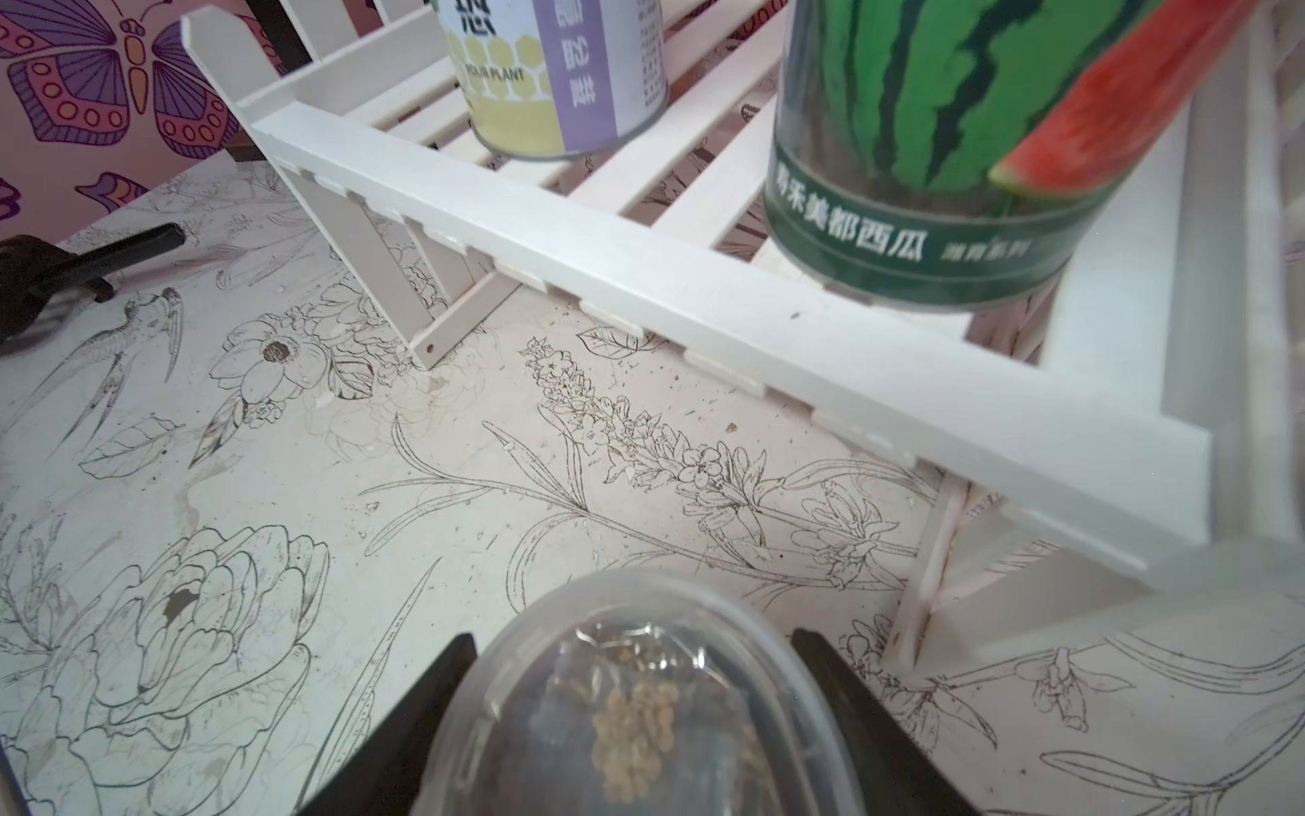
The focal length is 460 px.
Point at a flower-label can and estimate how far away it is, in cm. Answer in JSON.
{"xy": [559, 63], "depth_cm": 13.3}
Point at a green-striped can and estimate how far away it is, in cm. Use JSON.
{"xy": [967, 120], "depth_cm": 7.3}
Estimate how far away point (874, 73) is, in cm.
7.7
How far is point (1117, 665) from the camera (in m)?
0.17
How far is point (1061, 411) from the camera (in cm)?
7.5
